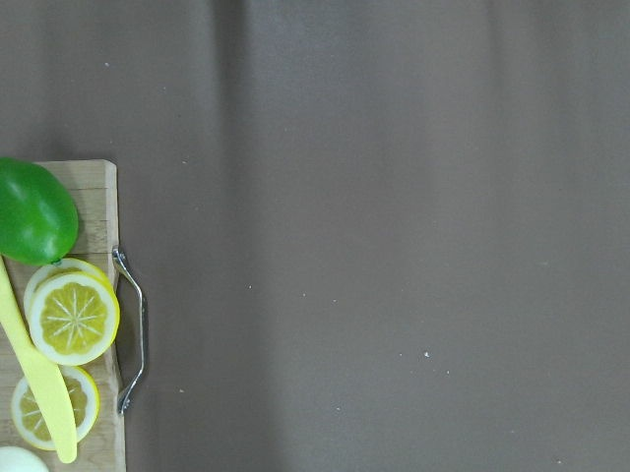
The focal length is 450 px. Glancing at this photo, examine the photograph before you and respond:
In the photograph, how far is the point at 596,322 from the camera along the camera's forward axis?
1.087 ft

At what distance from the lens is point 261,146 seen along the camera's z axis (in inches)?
13.12

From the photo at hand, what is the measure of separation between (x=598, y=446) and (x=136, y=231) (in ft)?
1.216

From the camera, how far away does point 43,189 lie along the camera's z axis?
10.96 inches

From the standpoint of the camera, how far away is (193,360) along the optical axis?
0.328 m

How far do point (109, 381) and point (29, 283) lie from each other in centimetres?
8.5

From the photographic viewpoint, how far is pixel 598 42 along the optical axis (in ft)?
1.102

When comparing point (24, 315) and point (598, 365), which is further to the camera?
point (598, 365)

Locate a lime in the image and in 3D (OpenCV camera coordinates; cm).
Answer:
(34, 210), at (-16.7, -1.4, 27.0)

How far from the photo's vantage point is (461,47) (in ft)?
1.102

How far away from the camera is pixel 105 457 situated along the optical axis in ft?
1.017

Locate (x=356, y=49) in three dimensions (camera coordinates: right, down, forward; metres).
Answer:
(0.030, -0.136, 0.335)

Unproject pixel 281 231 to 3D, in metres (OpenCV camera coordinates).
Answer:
(-0.026, -0.002, 0.332)

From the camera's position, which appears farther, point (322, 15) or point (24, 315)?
point (322, 15)

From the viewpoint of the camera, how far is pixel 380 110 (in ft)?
1.097

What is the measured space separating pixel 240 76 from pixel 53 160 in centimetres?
15.0

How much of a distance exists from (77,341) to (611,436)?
1.246 feet

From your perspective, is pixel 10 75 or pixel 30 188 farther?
pixel 10 75
